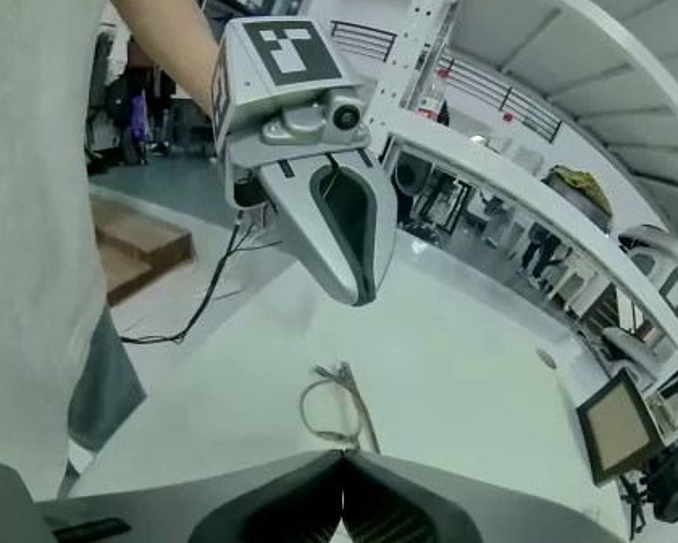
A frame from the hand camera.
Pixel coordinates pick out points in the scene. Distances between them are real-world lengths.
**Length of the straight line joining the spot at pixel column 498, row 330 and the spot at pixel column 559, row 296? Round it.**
Close to 390 cm.

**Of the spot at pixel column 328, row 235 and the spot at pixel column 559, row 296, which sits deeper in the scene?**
The spot at pixel column 559, row 296, I'd say.

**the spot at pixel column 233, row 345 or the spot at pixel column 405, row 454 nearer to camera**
Looks like the spot at pixel column 405, row 454.

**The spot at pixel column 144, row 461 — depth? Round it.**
About 10 cm from the camera.

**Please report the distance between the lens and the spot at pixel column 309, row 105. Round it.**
Approximately 15 cm.

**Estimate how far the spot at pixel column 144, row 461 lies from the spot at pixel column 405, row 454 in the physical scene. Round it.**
20 cm

